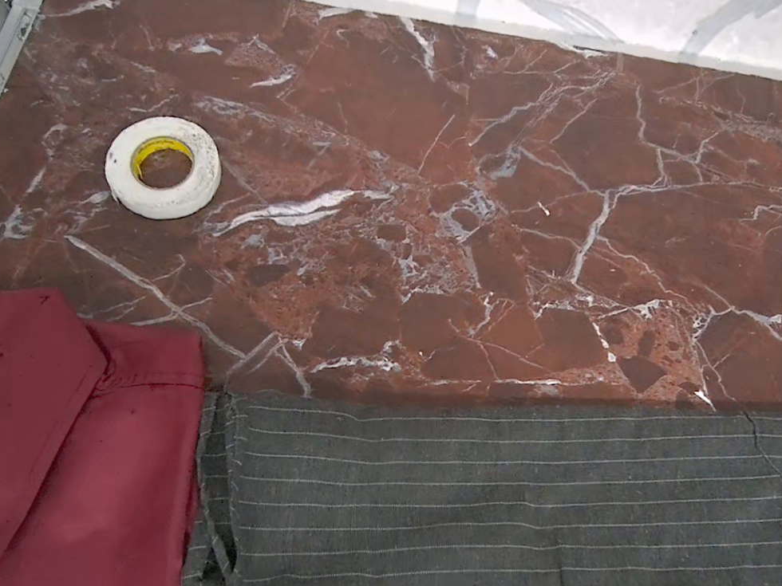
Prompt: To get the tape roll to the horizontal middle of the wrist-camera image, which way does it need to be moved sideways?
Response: Right.

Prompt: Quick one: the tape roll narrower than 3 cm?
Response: No.

